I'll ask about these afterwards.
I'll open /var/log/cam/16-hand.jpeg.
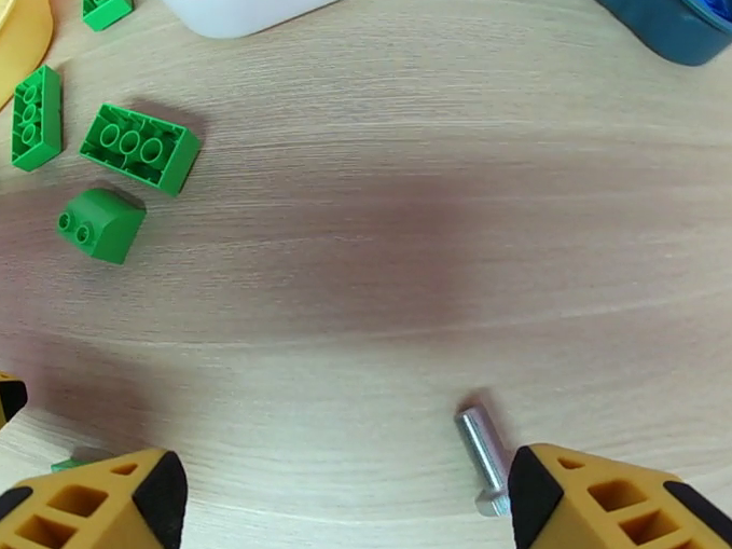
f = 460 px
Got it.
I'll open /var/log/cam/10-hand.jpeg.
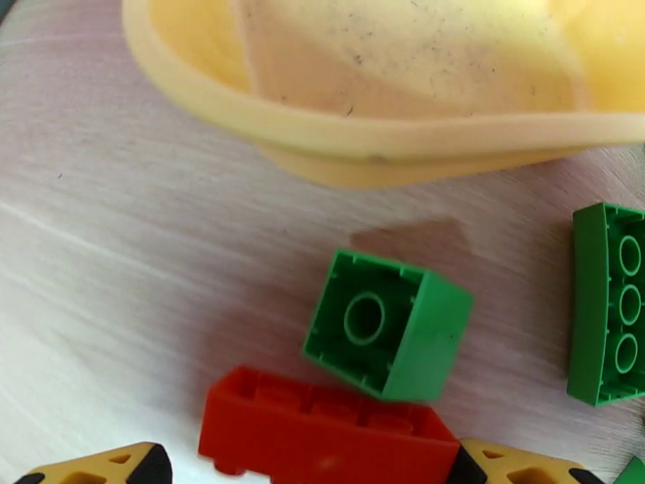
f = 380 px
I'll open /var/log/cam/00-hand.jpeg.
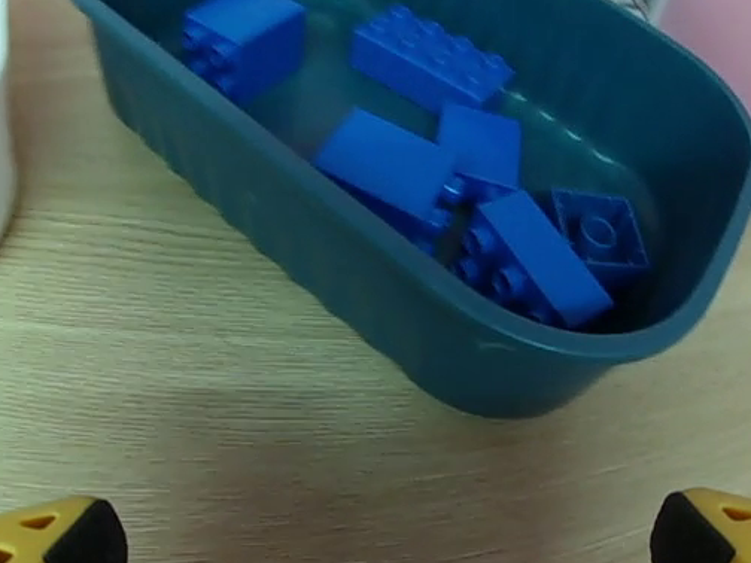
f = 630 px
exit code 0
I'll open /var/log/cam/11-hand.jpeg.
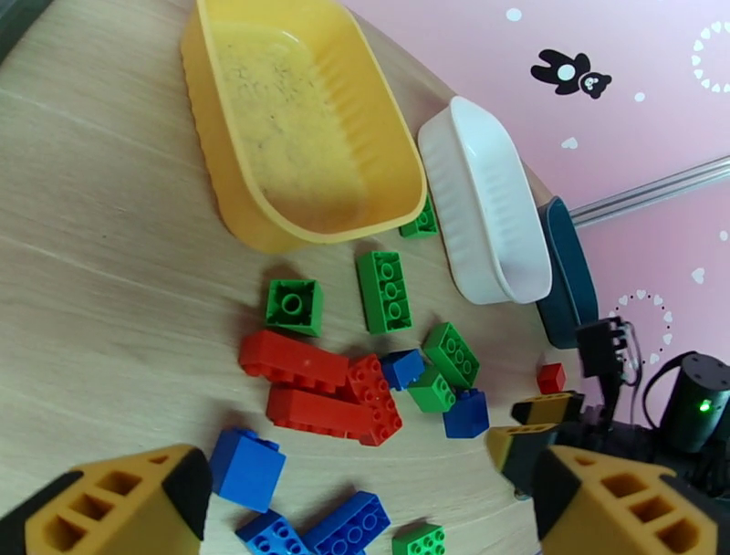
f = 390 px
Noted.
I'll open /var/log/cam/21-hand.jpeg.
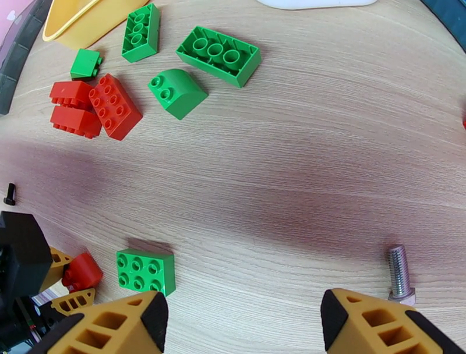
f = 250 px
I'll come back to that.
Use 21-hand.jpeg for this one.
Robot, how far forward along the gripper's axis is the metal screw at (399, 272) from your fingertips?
37 mm along the approach axis.
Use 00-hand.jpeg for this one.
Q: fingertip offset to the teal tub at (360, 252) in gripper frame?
I'd say 6 mm left, 14 mm up and 69 mm forward.
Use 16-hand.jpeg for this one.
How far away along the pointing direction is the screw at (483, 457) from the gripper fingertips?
53 mm.
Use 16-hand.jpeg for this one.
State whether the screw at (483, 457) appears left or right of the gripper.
Should be right.
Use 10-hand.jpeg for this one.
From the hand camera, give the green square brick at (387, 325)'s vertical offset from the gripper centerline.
Go 35 mm up.
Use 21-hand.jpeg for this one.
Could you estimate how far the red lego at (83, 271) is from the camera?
It's about 190 mm away.
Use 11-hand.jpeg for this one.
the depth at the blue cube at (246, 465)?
Roughly 185 mm.
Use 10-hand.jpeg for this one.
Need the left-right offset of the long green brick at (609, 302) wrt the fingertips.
96 mm right or so.
